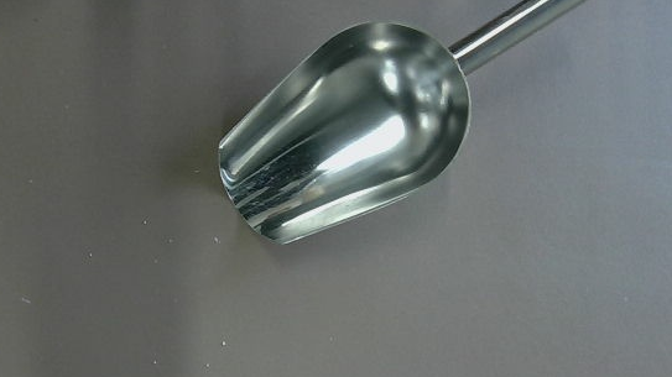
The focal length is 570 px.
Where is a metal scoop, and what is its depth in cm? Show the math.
Pixel: (366, 121)
Opposite edges: (371, 23), (463, 136)
Size in pixels = sqrt((463 - 371)**2 + (136 - 23)**2) = 146 px
Real size ~ 8.1 cm
Distance = focal length * real size / size in pixels = 570 * 8.1 / 146 = 31.6 cm
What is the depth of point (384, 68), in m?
0.322
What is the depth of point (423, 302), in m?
0.354
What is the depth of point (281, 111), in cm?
32.4
